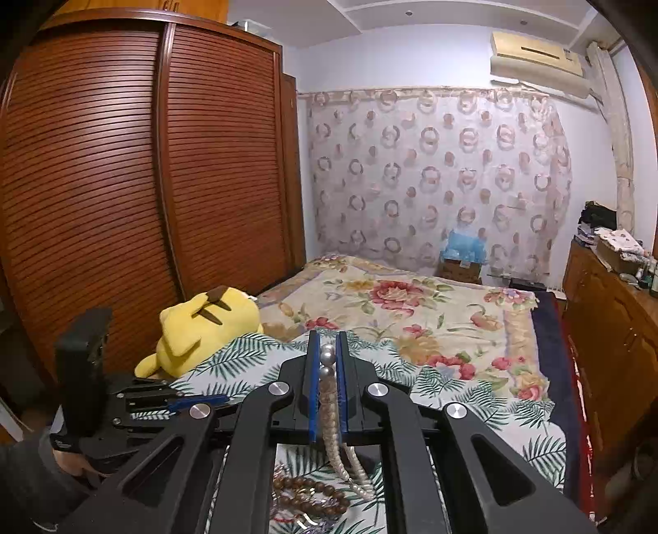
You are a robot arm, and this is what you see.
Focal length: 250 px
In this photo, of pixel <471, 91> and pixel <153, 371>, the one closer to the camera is pixel <153, 371>.
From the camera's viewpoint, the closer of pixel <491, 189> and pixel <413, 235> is pixel <491, 189>.
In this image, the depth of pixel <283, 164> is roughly 130 centimetres.
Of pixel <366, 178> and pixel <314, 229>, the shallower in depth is pixel <366, 178>.
